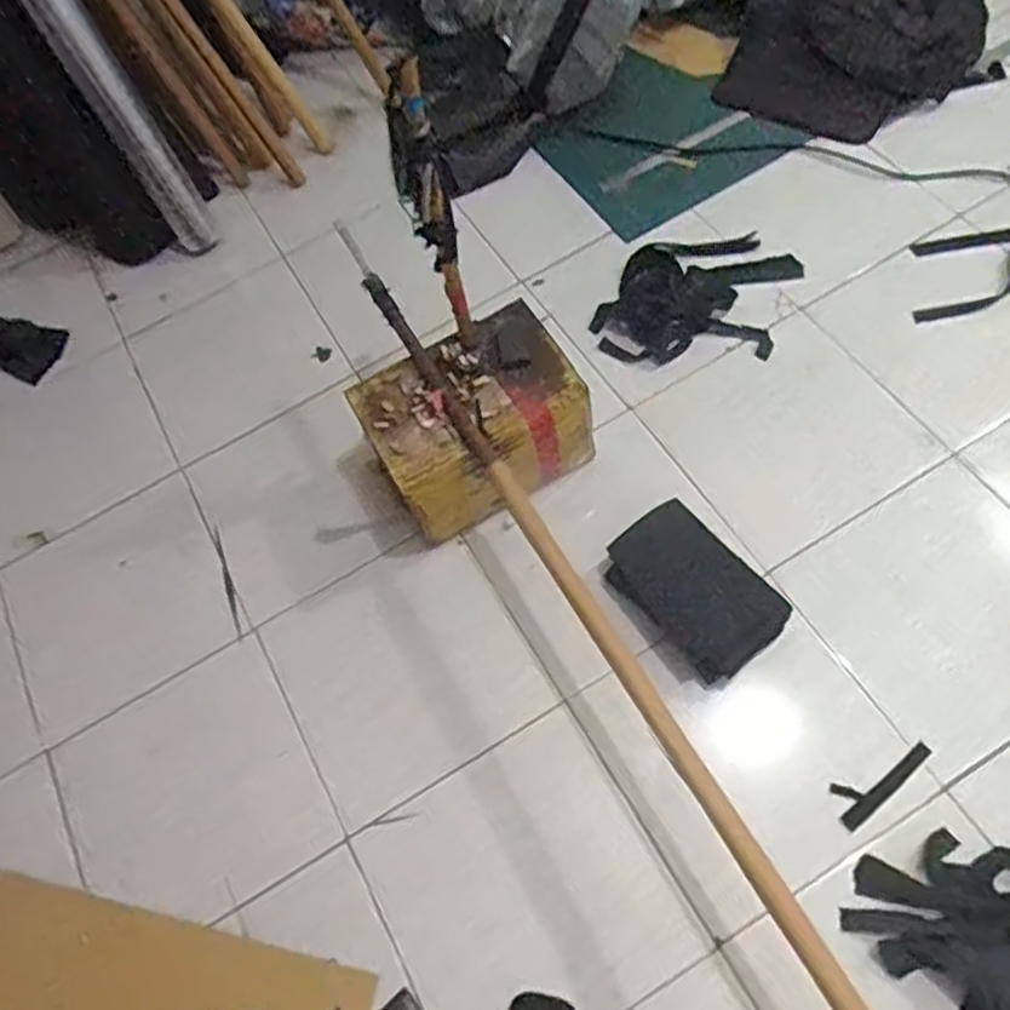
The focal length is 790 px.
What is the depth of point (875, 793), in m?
1.164
